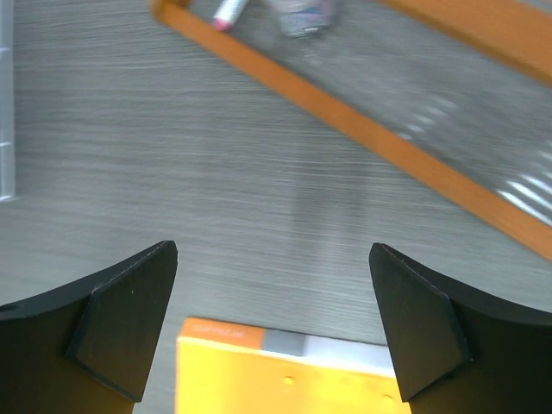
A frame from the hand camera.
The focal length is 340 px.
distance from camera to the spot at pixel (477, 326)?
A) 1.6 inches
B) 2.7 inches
B)
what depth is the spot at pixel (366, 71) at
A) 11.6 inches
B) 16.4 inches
A)
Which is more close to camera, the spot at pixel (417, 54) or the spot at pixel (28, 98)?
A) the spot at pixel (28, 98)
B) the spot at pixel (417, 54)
B)
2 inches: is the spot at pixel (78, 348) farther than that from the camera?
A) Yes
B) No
A)
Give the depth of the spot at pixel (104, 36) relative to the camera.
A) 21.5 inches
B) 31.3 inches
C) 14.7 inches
C)
